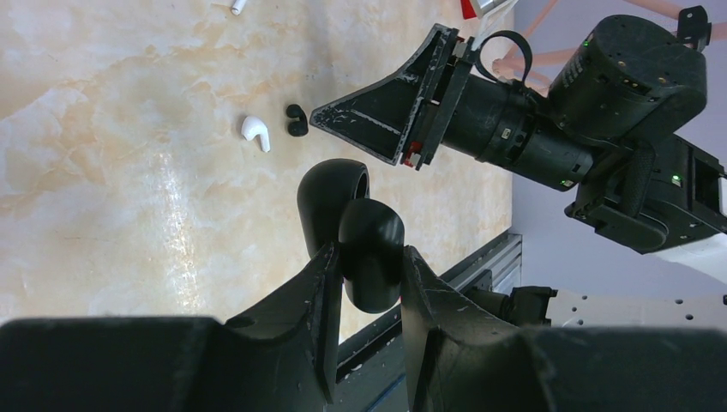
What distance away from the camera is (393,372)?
1.519 ft

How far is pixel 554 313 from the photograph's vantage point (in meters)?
0.503

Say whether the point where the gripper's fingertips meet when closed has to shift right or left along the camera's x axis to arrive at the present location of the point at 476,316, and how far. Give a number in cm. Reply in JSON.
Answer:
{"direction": "right", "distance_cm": 2.3}

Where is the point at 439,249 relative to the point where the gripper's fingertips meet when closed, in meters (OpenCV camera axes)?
(0.103, 0.045, 0.401)

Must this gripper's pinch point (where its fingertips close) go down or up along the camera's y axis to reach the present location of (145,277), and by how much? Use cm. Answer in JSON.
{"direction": "down", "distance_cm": 2.6}

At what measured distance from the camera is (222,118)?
265 millimetres

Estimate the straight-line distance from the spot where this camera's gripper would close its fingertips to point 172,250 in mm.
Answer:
161

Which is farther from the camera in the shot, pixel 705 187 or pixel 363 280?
pixel 705 187

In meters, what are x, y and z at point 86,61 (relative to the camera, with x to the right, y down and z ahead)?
(-0.154, -0.079, 0.199)

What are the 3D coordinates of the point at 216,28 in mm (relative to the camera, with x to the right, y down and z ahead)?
(-107, -123, 256)

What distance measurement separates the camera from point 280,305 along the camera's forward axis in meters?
0.085

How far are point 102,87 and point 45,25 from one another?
35 mm

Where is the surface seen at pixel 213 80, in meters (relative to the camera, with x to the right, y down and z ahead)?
(-0.109, -0.088, 0.257)

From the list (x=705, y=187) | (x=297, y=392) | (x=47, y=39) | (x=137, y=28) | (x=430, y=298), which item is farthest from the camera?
(x=705, y=187)

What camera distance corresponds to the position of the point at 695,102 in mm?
199

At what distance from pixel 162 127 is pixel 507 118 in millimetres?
229

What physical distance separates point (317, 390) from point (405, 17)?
1.469 feet

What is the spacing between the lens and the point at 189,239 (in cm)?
25.2

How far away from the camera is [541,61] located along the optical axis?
1.796 ft

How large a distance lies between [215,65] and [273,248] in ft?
0.479

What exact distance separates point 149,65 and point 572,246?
0.839 metres

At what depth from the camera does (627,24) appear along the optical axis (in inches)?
8.14

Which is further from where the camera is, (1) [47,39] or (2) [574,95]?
(2) [574,95]

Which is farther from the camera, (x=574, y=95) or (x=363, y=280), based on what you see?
(x=574, y=95)

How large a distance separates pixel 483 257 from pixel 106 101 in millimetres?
631

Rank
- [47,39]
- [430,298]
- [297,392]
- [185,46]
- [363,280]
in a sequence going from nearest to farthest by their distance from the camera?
1. [297,392]
2. [430,298]
3. [363,280]
4. [47,39]
5. [185,46]

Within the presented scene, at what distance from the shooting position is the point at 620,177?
0.823ft
